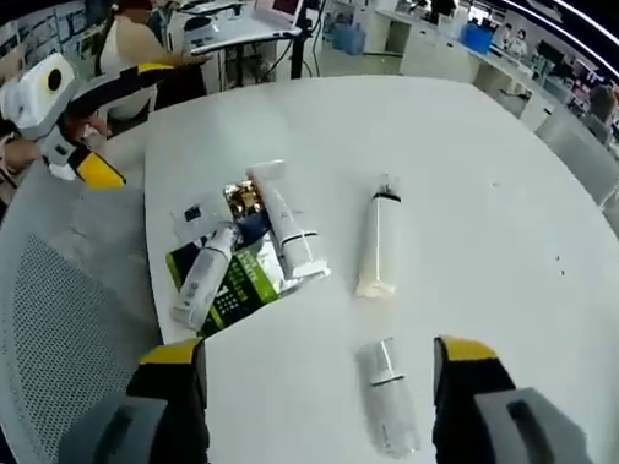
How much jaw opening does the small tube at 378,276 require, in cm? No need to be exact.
4 cm
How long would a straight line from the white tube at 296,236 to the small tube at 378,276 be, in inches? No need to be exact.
4 in
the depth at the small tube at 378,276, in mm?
245 mm
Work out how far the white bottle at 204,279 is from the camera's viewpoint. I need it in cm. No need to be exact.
22 cm
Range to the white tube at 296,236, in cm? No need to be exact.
27 cm
